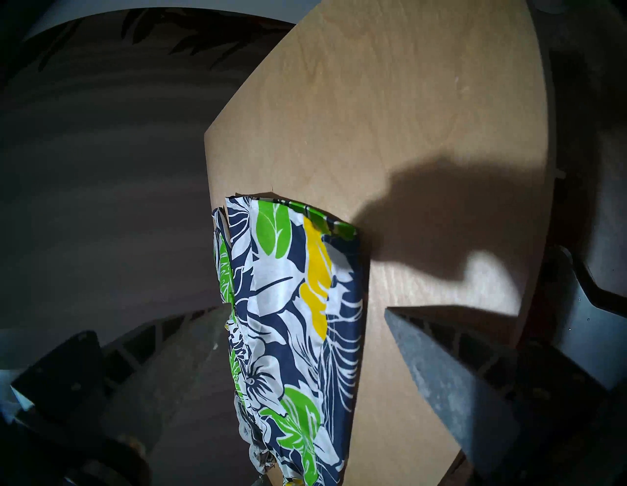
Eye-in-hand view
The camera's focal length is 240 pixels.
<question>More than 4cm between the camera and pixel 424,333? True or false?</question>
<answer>true</answer>
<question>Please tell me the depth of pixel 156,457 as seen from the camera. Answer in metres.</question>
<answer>The z-distance from the camera to pixel 156,457 is 1.125m.</answer>
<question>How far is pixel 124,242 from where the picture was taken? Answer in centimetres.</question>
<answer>In this image, the depth of pixel 124,242 is roughly 88.4cm.</answer>
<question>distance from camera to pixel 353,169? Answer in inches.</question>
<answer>The z-distance from the camera to pixel 353,169 is 4.9in.</answer>
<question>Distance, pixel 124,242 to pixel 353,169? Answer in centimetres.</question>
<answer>The distance of pixel 124,242 from pixel 353,169 is about 108.4cm.</answer>
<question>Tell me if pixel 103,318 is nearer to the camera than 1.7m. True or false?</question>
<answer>true</answer>
